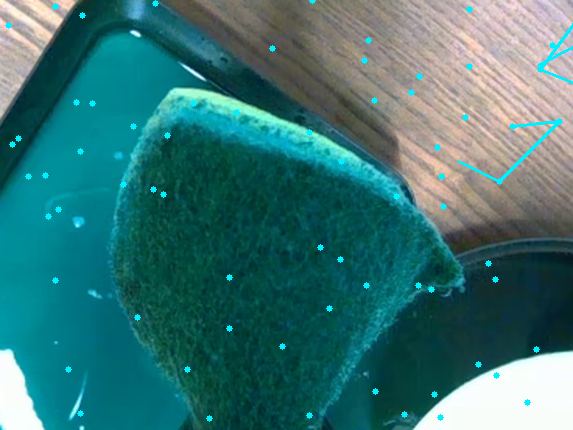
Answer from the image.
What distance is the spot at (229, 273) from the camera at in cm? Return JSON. {"estimate_cm": 6.4}
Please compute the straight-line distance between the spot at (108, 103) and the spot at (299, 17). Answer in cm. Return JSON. {"estimate_cm": 11.3}
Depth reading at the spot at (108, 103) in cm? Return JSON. {"estimate_cm": 25.3}
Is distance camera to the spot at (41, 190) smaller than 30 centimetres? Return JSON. {"estimate": true}
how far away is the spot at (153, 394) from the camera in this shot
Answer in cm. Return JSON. {"estimate_cm": 26.8}
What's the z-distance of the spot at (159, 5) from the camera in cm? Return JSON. {"estimate_cm": 24.6}
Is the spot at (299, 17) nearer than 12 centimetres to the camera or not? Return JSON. {"estimate": false}
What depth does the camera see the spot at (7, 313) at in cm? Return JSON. {"estimate_cm": 24.5}
